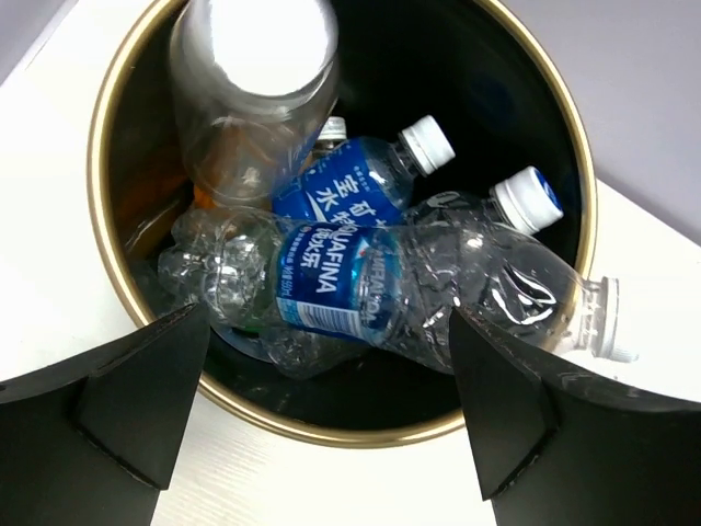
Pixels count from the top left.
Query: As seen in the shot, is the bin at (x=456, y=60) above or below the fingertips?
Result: above
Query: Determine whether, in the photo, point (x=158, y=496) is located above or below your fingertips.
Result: below
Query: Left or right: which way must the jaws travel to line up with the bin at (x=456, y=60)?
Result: right
